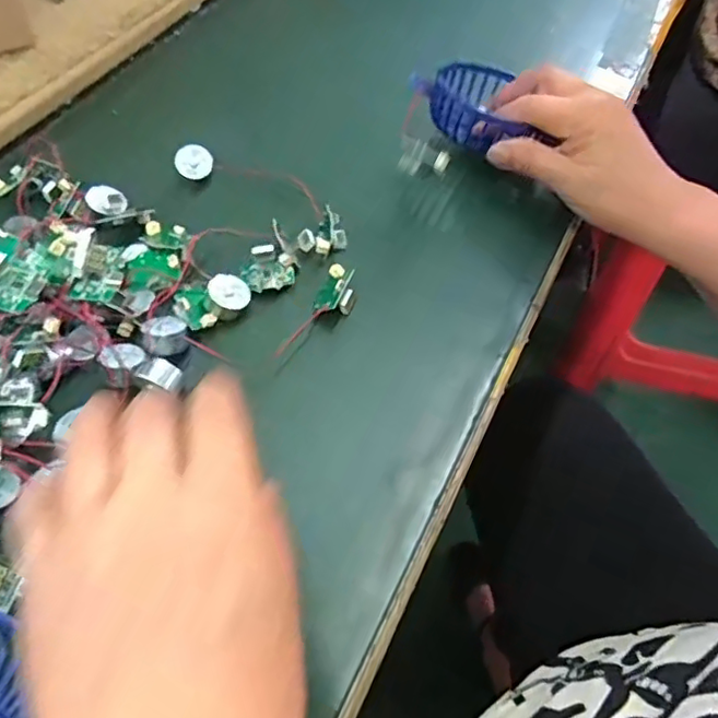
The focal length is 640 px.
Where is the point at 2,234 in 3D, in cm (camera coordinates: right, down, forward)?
(-20.5, -7.3, 37.0)

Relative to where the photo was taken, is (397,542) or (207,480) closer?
(207,480)

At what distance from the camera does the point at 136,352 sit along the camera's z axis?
13.78 inches

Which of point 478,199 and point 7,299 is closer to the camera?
point 7,299

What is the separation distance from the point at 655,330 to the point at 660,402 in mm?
260

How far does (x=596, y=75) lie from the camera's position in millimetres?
496

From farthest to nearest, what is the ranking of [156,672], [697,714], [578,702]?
[578,702]
[697,714]
[156,672]

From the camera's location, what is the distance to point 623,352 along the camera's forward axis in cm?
100.7

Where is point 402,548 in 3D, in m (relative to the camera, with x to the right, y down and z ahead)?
(0.021, 0.086, 0.303)

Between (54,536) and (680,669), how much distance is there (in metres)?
0.298

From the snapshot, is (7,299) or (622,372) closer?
(7,299)

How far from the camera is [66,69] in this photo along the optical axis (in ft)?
1.535

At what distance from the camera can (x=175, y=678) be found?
186 mm

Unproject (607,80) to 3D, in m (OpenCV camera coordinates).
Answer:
(0.203, -0.228, 0.492)

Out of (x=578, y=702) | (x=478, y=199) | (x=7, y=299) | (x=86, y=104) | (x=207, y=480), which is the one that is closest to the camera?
(x=207, y=480)

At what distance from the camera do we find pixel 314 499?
0.331 metres

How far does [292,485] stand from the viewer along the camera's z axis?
0.335 m

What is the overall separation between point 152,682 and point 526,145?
0.339 metres

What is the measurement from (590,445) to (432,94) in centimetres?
37.1

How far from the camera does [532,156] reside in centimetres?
38.4

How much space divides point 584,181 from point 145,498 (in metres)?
0.300

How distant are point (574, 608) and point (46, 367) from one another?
498 mm

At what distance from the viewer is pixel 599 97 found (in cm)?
36.4
